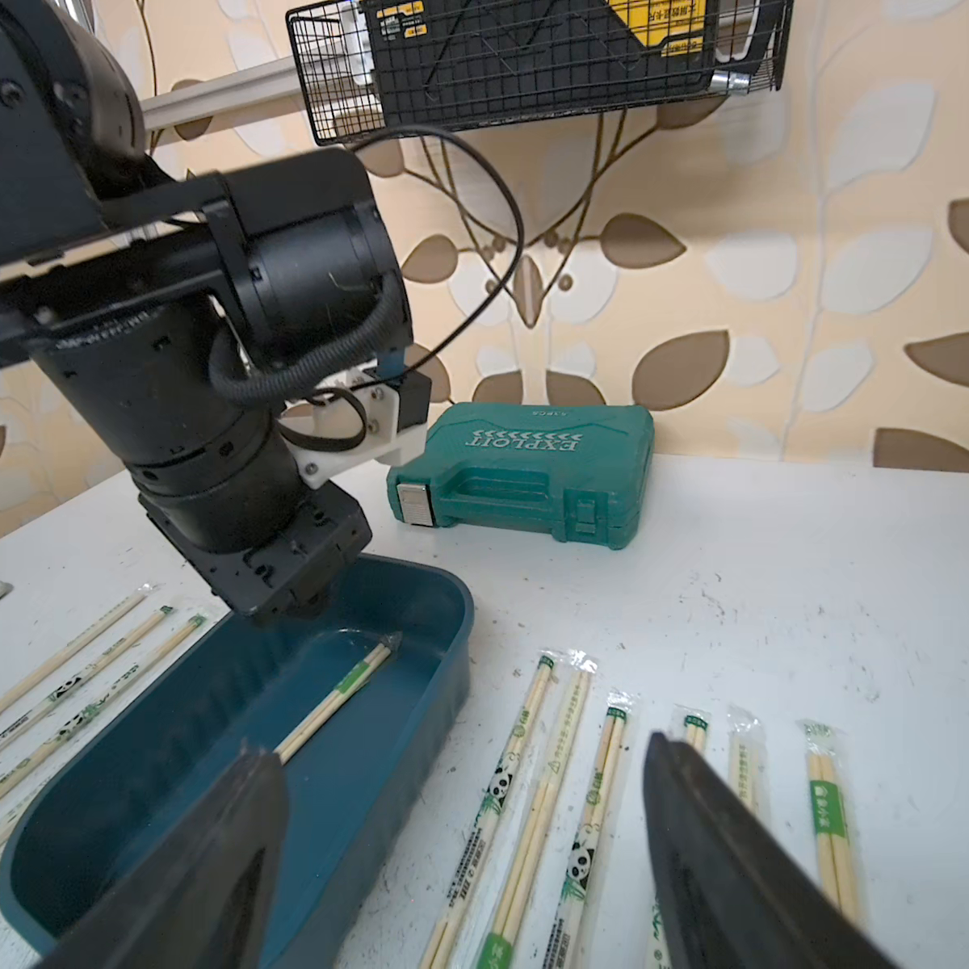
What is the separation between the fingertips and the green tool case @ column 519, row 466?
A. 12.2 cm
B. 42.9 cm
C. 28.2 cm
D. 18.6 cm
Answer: B
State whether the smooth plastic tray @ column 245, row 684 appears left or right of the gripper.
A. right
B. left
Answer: B
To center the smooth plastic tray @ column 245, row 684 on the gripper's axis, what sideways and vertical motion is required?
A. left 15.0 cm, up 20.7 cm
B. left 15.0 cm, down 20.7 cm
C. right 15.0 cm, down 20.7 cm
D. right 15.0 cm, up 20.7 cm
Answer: B
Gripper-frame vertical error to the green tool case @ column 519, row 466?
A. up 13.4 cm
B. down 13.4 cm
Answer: B
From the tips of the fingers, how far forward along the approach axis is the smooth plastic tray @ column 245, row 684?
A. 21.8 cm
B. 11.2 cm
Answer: A
